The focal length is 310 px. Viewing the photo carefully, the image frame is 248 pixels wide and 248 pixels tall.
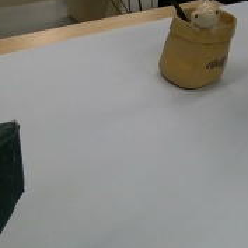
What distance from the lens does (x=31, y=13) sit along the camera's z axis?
86.07 inches

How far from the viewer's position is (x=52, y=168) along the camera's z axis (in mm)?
259

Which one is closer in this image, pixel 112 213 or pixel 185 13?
pixel 112 213

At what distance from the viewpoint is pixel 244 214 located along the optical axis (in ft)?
0.774

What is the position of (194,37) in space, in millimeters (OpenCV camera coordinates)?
(77, -96, 334)

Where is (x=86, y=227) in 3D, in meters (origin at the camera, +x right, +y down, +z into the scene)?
(-0.027, 0.074, 0.219)

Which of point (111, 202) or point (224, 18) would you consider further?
point (224, 18)

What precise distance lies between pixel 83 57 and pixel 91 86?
75 mm

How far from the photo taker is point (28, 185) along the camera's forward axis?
24.4 centimetres

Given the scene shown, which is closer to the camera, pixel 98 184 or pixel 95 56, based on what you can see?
pixel 98 184

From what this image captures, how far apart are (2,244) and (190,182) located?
0.151 metres

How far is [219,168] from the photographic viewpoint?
0.895 ft

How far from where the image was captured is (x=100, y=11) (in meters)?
1.839

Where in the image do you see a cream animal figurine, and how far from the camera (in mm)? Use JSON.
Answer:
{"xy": [206, 13], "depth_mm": 310}

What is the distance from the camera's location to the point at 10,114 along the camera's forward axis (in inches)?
12.30

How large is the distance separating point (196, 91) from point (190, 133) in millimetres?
82

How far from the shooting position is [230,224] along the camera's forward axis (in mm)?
228

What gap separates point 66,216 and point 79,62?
241 mm
